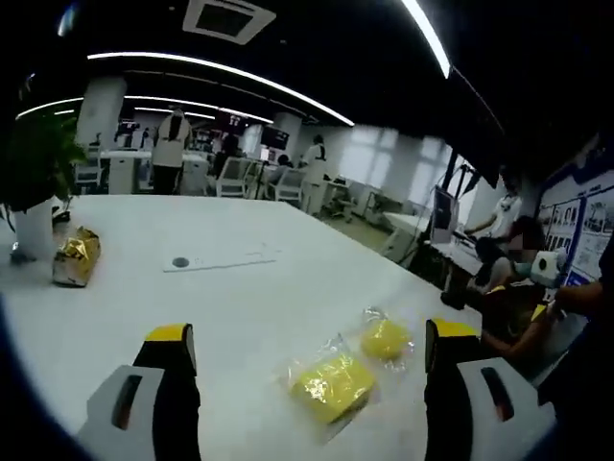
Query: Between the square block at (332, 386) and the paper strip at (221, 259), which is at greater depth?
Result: the paper strip
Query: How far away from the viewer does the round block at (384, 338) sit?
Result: about 11.3 inches
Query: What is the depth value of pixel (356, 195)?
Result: about 202.8 inches
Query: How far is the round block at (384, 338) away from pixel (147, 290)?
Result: about 16.7 inches
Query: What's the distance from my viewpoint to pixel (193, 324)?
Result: about 10.1 inches
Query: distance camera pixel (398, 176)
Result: about 180.2 inches
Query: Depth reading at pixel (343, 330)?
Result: about 13.5 inches
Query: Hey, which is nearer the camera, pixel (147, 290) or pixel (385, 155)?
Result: pixel (147, 290)
